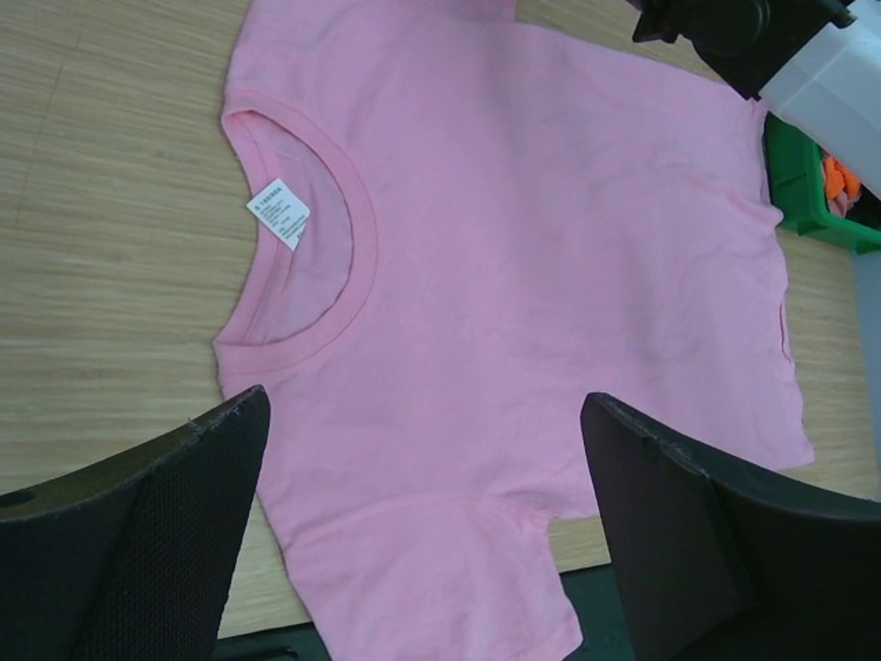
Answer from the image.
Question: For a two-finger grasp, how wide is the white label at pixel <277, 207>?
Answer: 1.5 inches

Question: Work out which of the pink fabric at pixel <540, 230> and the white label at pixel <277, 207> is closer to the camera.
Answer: the white label

